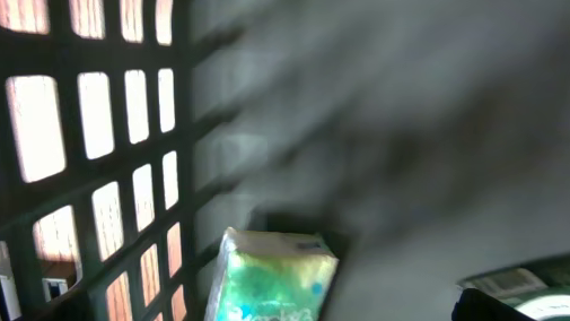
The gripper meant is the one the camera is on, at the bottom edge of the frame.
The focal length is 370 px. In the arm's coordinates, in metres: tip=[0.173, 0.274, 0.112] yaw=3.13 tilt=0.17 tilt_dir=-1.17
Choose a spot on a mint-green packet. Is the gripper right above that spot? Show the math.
Mint-green packet: pixel (275, 266)
Spot straight below the gripper: (282, 192)
Offset right in the picture: about -0.002 m
Offset up in the picture: about -0.023 m
Picture right, in the arm's axes = (cos(yaw), sin(yaw)) = (cos(3.13), sin(3.13)) = (-1.000, 0.012)
Picture up, in the arm's axes = (-sin(yaw), cos(yaw)) = (-0.012, -1.000)
Move = offset right * picture right + offset up * picture up = -0.002 * (-1.000, 0.012) + (-0.023) * (-0.012, -1.000) = (0.002, 0.023) m
New position = tip + move = (0.173, 0.274) + (0.002, 0.023) = (0.175, 0.297) m
Distance to move = sqrt(0.002^2 + 0.023^2) = 0.023 m
Lined up (within 0.02 m)? 0.023 >= 0.02, so no
